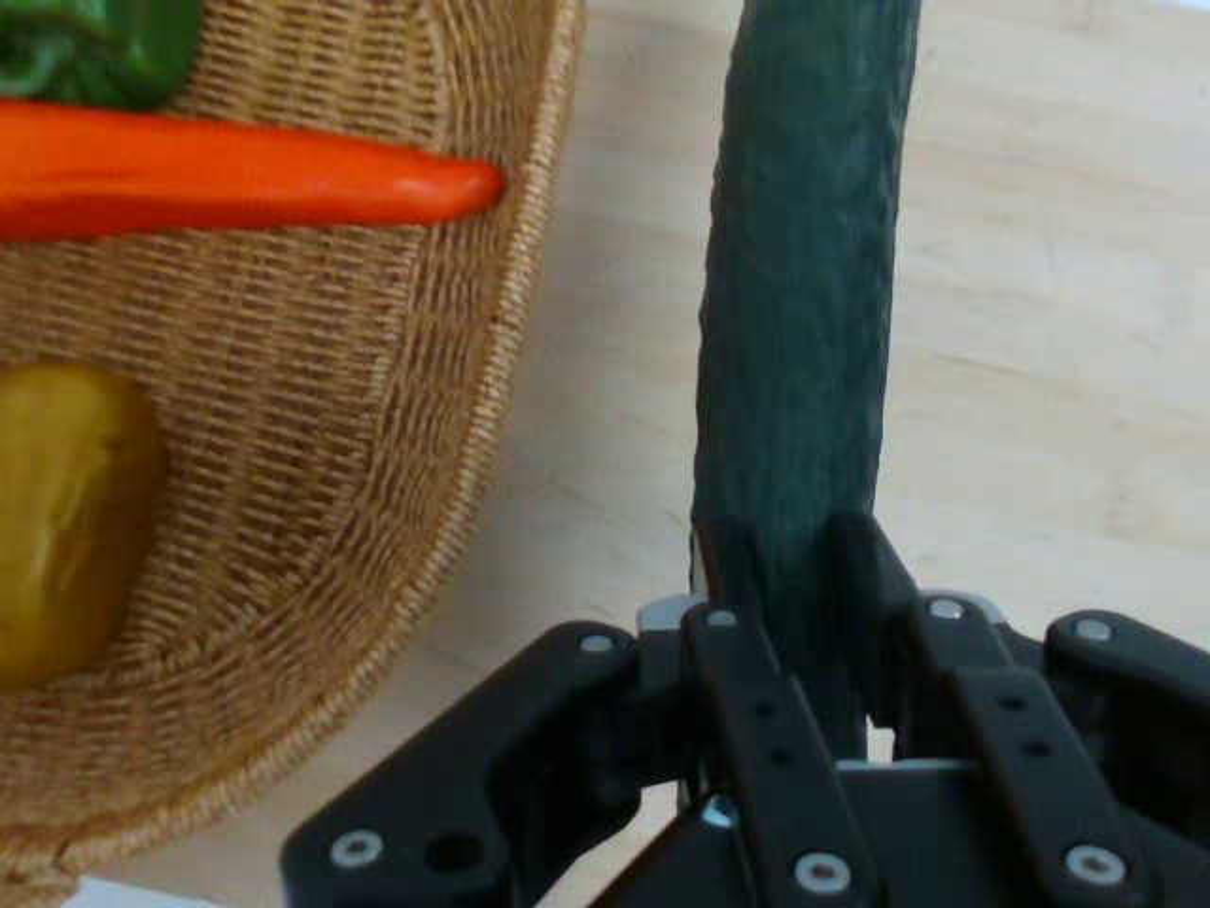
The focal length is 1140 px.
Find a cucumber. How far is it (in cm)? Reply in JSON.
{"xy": [804, 207], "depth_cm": 19.4}
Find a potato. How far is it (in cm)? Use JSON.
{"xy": [82, 439], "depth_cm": 31.5}
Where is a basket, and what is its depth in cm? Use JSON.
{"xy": [326, 369], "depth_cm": 36.7}
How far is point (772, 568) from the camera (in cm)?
19.2
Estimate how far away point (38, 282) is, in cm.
37.2
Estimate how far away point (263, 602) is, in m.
0.353
